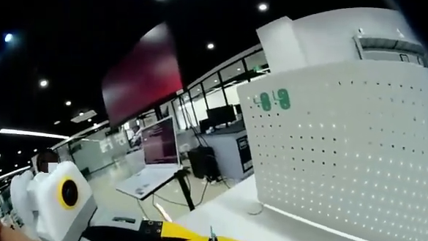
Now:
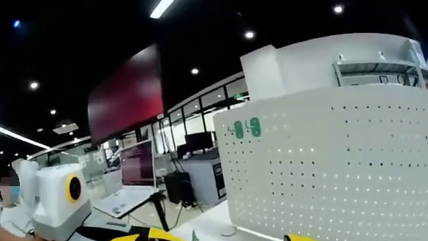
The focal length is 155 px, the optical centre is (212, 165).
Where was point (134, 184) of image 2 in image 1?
[157, 162]
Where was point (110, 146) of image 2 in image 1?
[131, 127]
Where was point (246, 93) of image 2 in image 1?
[266, 65]
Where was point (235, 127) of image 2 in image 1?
[262, 99]
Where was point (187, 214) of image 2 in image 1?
[213, 190]
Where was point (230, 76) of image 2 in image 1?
[248, 49]
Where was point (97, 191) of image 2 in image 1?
[121, 172]
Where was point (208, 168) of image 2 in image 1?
[232, 142]
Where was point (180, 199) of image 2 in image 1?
[204, 174]
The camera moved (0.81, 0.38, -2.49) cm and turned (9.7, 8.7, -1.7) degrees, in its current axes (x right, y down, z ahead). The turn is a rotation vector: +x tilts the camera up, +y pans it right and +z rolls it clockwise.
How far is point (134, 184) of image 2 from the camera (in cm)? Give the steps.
Match in image 1: (157, 162)
Lens distortion: too large to triangulate
Depth ≈ 76.3 cm
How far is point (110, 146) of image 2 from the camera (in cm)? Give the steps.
Match in image 1: (131, 127)
Lens distortion: too large to triangulate
Depth ≈ 422.3 cm
